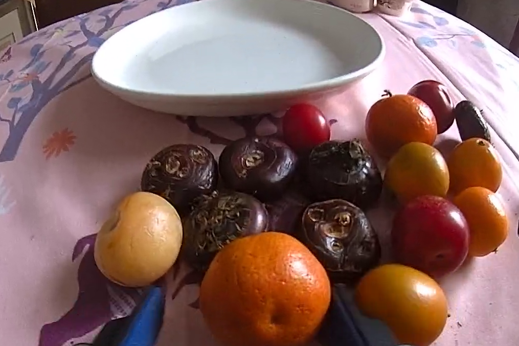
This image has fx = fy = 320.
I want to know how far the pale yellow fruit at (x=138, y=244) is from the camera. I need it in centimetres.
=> 12.1
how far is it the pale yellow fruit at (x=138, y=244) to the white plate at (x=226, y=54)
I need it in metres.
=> 0.220
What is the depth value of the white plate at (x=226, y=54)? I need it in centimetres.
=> 26.9
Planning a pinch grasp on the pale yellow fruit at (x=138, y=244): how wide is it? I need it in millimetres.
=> 34
